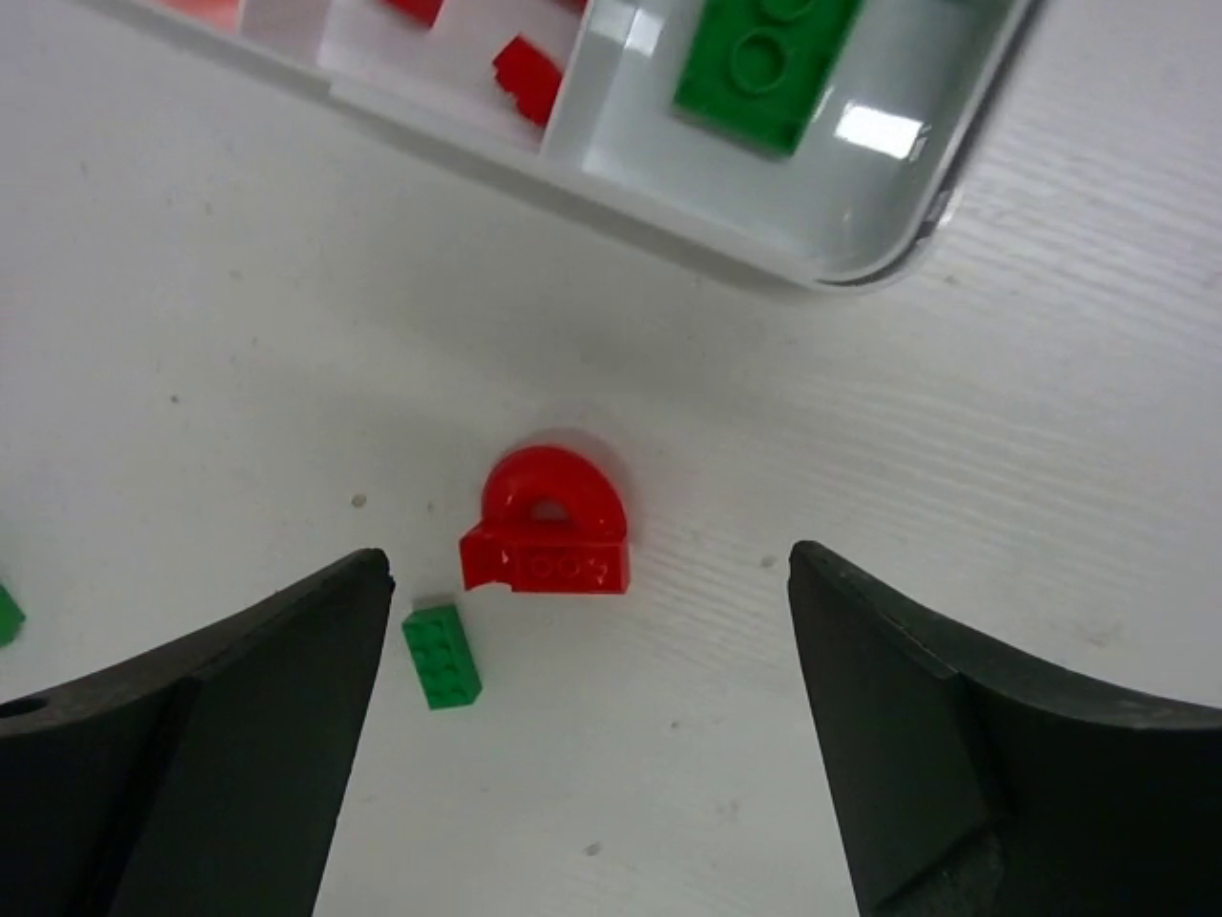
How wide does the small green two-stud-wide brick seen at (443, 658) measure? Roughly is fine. 2 cm
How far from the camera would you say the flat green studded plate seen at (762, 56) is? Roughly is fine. 17 cm
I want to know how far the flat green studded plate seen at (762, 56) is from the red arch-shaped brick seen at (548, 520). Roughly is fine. 13 cm
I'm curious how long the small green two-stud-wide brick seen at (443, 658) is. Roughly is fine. 3 cm
